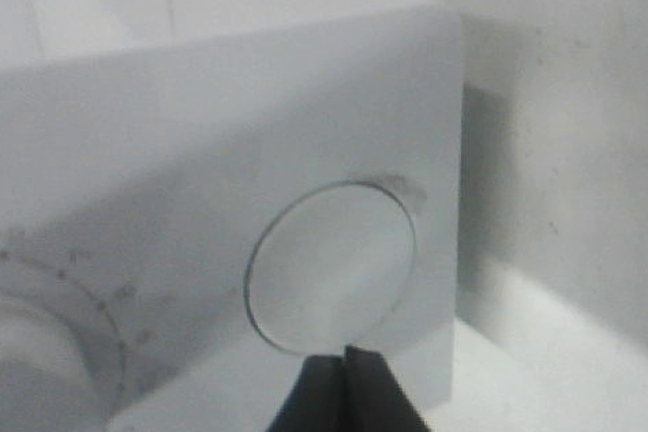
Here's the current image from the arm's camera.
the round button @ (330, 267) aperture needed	3.7 centimeters
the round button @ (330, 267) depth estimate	13.0 centimeters
